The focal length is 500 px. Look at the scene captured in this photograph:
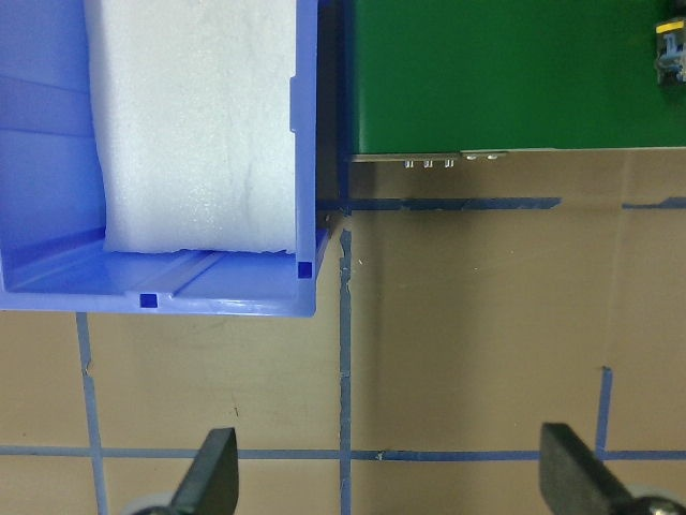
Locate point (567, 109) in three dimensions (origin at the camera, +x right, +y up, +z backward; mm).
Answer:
(150, 101, -336)

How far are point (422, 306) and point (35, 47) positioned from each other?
1.145 feet

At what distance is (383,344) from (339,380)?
53mm

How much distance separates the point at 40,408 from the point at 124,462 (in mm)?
95

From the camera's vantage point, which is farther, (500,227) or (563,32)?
(500,227)

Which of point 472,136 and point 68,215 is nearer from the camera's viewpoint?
point 472,136

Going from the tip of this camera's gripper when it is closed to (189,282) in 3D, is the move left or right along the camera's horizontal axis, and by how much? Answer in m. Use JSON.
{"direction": "left", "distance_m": 0.116}

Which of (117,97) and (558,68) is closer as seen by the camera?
(558,68)

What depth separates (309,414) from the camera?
0.467 metres

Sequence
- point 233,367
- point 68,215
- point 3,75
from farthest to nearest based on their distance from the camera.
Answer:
point 233,367 → point 68,215 → point 3,75

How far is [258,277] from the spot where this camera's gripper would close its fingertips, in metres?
0.205

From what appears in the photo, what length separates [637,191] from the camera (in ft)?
1.380

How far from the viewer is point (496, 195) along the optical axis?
42.3cm

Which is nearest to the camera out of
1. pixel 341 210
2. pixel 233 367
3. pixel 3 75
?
pixel 3 75

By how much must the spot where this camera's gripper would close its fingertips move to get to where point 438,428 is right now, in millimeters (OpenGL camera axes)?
(75, -102, -308)

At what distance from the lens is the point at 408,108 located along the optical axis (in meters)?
0.336

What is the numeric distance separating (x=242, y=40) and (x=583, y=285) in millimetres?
348

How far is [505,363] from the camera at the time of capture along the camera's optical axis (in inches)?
17.85

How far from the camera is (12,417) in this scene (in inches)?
18.65

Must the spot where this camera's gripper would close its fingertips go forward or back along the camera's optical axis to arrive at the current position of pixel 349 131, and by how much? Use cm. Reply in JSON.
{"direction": "forward", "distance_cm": 19.2}

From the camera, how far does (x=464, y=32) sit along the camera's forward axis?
32.7cm

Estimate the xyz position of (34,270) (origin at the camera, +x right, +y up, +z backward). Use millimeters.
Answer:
(-206, -8, -329)

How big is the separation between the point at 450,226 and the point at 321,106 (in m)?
0.149

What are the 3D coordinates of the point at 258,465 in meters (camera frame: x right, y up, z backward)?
(-0.084, -0.198, -0.479)

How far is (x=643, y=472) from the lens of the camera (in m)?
0.474

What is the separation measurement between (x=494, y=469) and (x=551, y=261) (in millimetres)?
207

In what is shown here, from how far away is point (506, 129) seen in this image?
338 mm
